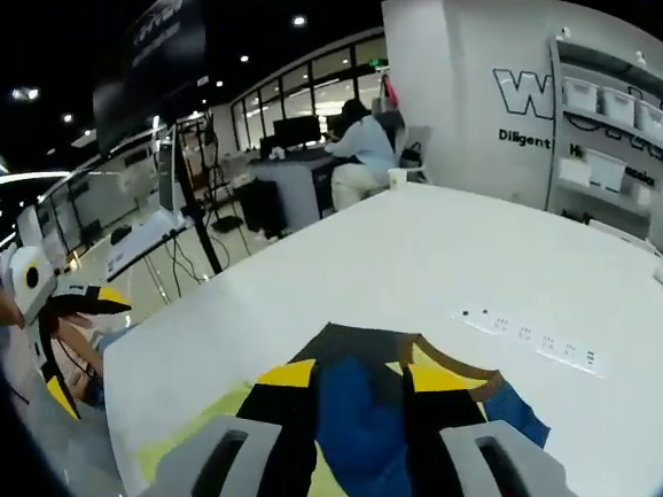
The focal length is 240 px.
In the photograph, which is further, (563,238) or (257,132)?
(257,132)

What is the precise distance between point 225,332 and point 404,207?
0.598 meters

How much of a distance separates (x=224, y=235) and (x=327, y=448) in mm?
2952

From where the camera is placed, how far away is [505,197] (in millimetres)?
1929

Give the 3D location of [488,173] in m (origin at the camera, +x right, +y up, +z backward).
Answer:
(1.535, 0.762, -1.972)

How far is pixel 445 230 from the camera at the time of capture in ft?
1.822

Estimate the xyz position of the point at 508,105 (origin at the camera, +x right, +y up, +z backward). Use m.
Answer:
(1.582, 1.360, -1.500)

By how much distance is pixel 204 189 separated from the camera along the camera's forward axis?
421.7 centimetres

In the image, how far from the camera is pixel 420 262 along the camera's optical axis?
1.502ft

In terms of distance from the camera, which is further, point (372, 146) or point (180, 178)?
point (372, 146)

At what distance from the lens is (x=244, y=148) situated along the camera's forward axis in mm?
5640

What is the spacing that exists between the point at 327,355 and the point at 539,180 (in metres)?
2.440

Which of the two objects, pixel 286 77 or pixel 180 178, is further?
pixel 286 77

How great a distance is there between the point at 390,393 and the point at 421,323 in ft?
0.409

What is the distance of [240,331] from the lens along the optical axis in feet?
1.202

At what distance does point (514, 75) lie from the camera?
129.7 cm

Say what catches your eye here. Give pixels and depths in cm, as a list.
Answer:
- table (436,255): 47.0 cm
- desk (306,178): 206.9 cm
- garment (360,420): 21.1 cm
- white power strip (530,340): 23.9 cm

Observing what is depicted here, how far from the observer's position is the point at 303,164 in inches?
79.59
